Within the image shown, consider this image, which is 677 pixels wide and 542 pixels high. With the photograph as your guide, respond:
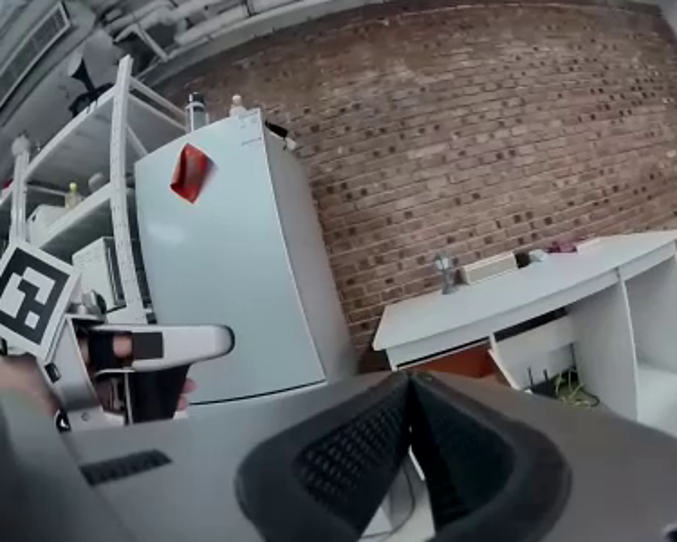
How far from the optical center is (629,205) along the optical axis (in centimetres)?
99.2

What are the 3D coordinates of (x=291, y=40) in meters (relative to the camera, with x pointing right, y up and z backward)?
(-0.365, 1.379, -1.377)

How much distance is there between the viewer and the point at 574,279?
24.28 inches

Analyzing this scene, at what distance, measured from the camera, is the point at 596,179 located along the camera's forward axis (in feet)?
3.400

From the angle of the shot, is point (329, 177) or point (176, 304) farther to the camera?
point (329, 177)

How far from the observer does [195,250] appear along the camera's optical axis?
0.821 m

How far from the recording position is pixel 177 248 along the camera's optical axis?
83.5 cm

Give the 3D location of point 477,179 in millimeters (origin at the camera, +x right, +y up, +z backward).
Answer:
(683, 457, -1192)

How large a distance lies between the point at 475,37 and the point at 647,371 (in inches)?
81.99

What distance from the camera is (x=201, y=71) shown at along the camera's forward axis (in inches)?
59.84

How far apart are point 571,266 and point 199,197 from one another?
1.269 metres

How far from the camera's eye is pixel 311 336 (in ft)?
2.527

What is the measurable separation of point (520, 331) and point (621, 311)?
0.499 meters

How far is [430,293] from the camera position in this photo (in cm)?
123.3

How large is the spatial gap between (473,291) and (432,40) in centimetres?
144.6

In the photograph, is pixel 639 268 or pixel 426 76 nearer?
pixel 639 268

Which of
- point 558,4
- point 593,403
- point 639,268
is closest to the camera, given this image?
point 639,268

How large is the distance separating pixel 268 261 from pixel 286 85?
3.900 ft

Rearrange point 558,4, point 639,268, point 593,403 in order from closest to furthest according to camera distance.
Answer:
point 639,268 → point 593,403 → point 558,4

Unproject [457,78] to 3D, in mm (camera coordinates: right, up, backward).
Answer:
(607, 1061, -1180)

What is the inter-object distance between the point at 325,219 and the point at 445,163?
2.184ft

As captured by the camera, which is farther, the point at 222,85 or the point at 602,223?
the point at 222,85

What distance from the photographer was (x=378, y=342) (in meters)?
0.781
